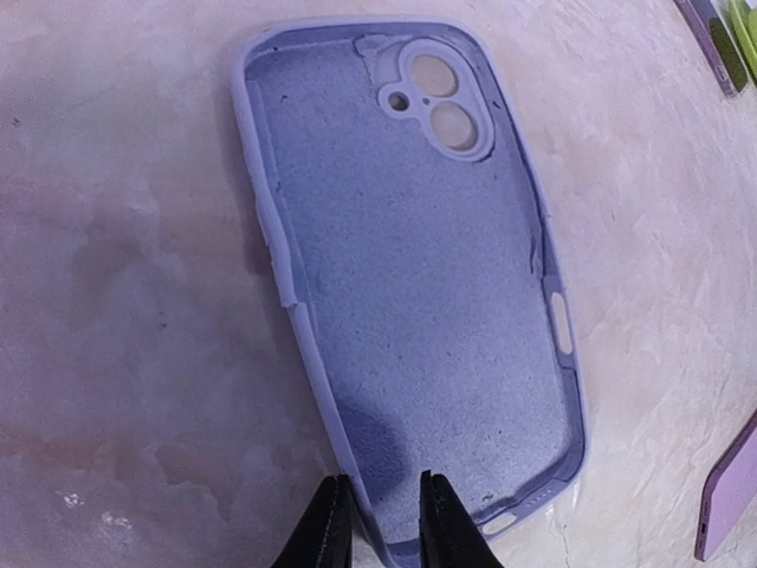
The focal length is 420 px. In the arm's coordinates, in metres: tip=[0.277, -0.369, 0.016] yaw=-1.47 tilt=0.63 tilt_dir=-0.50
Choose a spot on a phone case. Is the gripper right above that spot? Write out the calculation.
Phone case: at (408, 239)
Where the gripper would land: (372, 479)
Offset right in the image ≈ 0.011 m
Offset up in the image ≈ 0.063 m
Image right, in the arm's axes = (cos(yaw), sin(yaw)) = (cos(-1.47), sin(-1.47)) = (0.101, -0.995)
Image up, in the arm's axes = (-sin(yaw), cos(yaw)) = (0.995, 0.101)
Move = offset right × image right + offset up × image up = 0.011 × (0.101, -0.995) + 0.063 × (0.995, 0.101) = (0.064, -0.005) m
New position = tip + move = (0.277, -0.369) + (0.064, -0.005) = (0.341, -0.374) m
Distance to move = √(0.064² + (-0.005)²) = 0.064 m
Lined up (within 0.02 m)? 0.064 ≥ 0.02, so no
